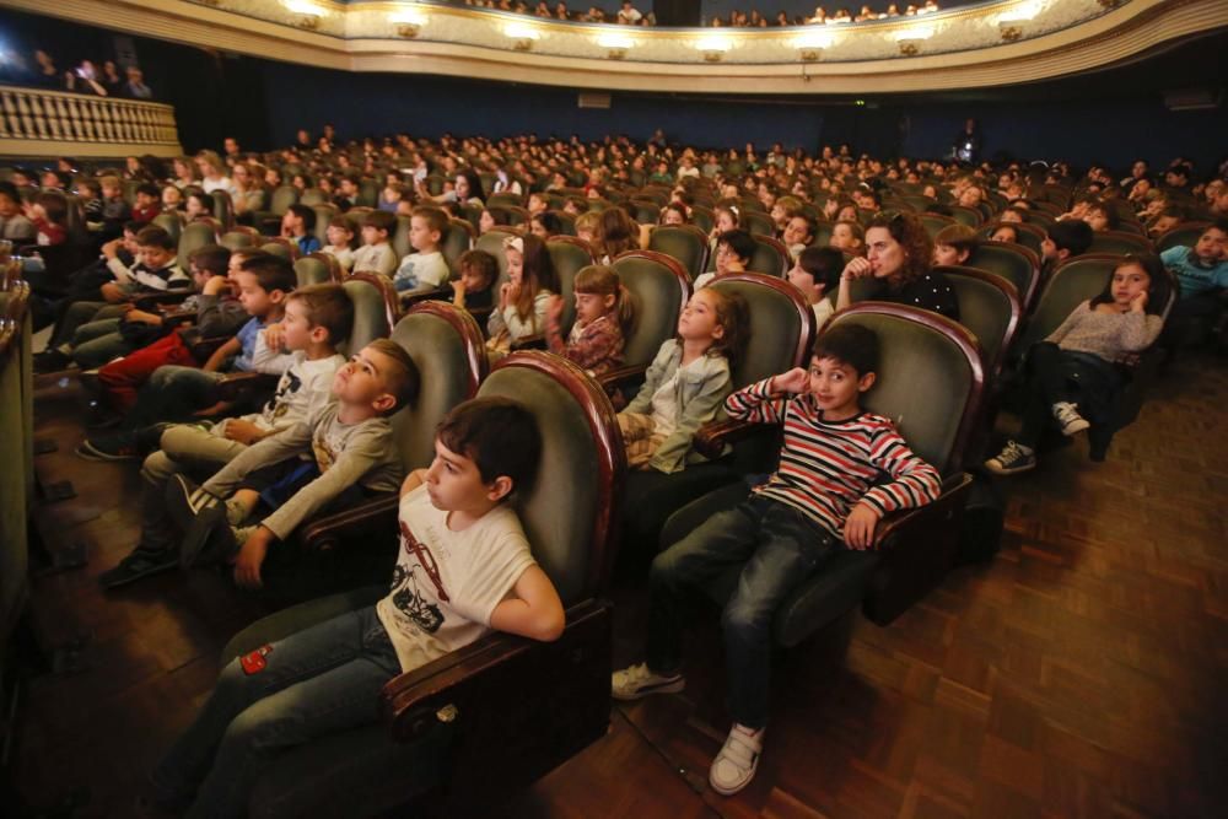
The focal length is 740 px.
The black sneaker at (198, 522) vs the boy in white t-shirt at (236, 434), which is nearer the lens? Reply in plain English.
It looks like the black sneaker is nearer.
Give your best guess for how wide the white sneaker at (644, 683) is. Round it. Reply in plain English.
roughly 7 cm
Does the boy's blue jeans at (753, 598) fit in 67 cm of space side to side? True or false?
True
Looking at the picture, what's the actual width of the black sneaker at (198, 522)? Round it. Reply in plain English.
9 cm
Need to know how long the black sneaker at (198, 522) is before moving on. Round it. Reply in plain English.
I'd put the black sneaker at (198, 522) at 18 cm.
